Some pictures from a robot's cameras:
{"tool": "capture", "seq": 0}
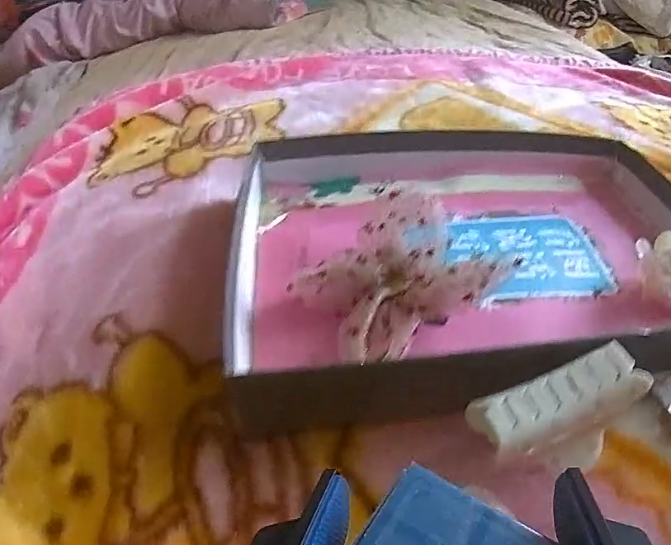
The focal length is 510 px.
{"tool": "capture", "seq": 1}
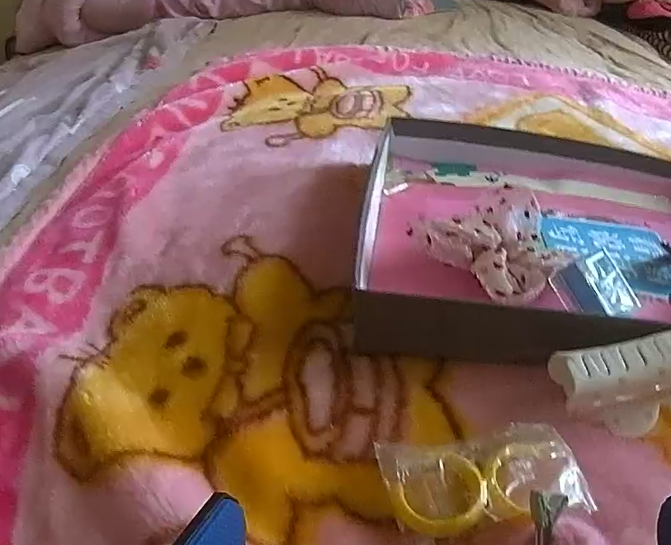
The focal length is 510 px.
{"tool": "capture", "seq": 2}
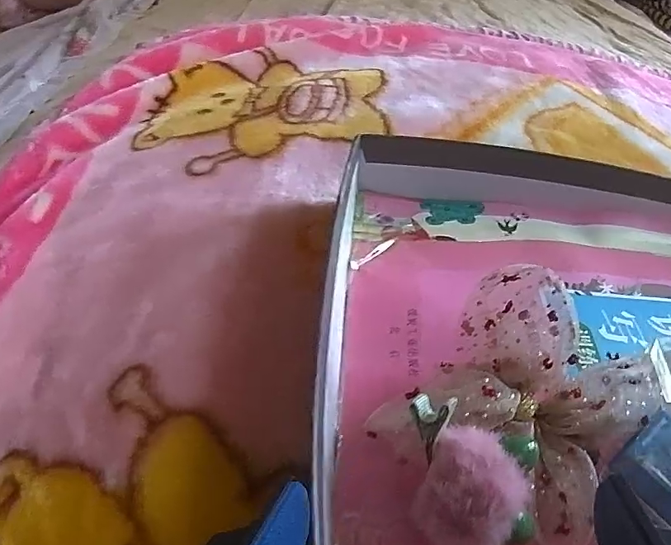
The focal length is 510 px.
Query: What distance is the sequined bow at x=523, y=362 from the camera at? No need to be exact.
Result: 17 cm
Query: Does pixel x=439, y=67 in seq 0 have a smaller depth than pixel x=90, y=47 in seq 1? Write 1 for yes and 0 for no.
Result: 1
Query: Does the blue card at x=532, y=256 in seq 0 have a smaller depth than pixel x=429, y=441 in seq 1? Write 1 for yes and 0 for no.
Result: 0
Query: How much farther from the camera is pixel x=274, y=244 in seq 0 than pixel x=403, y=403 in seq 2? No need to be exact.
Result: 16 cm
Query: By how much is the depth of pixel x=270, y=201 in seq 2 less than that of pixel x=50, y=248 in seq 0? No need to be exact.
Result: 6 cm
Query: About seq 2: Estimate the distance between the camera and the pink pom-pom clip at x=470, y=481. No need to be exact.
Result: 13 cm
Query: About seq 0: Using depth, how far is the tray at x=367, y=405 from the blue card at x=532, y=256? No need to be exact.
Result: 16 cm
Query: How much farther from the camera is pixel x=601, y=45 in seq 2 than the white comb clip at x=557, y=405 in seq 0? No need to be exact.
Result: 53 cm
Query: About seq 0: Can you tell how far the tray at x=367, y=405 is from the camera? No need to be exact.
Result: 21 cm
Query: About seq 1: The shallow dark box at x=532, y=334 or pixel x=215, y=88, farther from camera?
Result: pixel x=215, y=88
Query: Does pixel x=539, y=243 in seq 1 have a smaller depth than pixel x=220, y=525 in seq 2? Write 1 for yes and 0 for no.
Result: 0
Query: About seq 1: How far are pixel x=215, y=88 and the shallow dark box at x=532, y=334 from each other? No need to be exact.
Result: 50 cm
